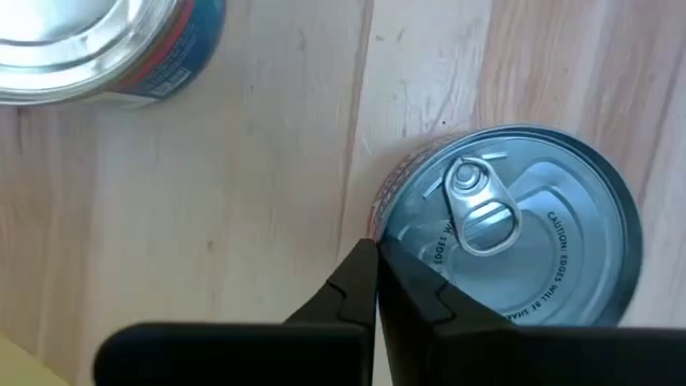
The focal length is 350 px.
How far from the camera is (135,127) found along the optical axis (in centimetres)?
11.3

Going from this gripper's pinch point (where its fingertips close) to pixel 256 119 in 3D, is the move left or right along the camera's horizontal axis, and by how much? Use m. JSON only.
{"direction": "left", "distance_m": 0.039}

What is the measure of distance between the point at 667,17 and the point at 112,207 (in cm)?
20.1

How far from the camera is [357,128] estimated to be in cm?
11.8

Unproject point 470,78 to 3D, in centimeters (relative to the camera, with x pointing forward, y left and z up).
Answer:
(11.8, -4.3, 3.9)

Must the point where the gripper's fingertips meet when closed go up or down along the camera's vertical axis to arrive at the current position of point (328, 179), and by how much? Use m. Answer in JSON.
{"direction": "up", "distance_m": 0.024}

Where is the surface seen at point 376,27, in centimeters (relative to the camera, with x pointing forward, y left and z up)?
(11.3, -1.1, 5.4)

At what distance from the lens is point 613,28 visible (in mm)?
118

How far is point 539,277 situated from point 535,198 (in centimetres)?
2.7

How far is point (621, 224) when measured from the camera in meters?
0.12

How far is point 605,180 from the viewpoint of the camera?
113mm

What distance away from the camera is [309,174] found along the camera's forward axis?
120mm

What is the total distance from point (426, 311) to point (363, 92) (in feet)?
0.25

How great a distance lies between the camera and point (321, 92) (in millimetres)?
115

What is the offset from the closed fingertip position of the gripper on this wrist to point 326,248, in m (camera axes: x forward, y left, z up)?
(0.015, 0.017, -0.001)

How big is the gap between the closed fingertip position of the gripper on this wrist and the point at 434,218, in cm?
2.2

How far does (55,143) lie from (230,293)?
0.08 meters

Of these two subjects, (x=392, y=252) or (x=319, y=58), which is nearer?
(x=392, y=252)

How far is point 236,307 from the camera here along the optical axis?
0.13 meters

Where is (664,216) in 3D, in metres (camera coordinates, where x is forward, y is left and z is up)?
(0.131, -0.123, -0.008)

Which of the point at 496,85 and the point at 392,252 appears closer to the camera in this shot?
the point at 392,252

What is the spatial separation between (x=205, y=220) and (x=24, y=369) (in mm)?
87

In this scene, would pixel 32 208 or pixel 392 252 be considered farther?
pixel 32 208

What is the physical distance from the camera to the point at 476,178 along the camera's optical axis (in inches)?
4.27

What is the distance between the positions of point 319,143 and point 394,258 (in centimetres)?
5.0
